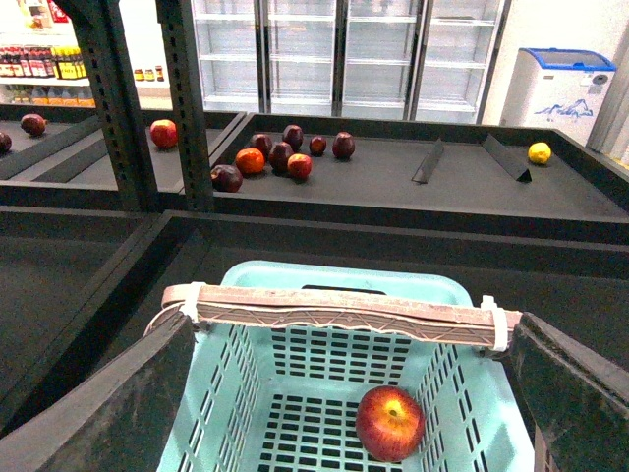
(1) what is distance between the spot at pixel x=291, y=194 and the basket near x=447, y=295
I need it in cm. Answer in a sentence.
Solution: The 3D distance between the spot at pixel x=291, y=194 and the basket near x=447, y=295 comes to 73.8 centimeters.
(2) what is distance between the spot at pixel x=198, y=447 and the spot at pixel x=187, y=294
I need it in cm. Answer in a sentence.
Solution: The 3D distance between the spot at pixel x=198, y=447 and the spot at pixel x=187, y=294 comes to 17.1 centimeters.
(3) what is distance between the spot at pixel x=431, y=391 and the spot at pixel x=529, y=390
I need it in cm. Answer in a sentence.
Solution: The 3D distance between the spot at pixel x=431, y=391 and the spot at pixel x=529, y=390 comes to 41.1 centimeters.
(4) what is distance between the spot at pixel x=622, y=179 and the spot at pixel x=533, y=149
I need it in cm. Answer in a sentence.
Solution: The 3D distance between the spot at pixel x=622, y=179 and the spot at pixel x=533, y=149 comes to 31.3 centimeters.
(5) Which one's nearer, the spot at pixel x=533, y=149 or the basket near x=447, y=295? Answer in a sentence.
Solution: Looking at the spot at pixel x=533, y=149 and the basket near x=447, y=295, the camera sits closer to the basket near x=447, y=295.
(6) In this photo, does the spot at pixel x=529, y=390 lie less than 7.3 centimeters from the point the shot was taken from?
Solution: No.
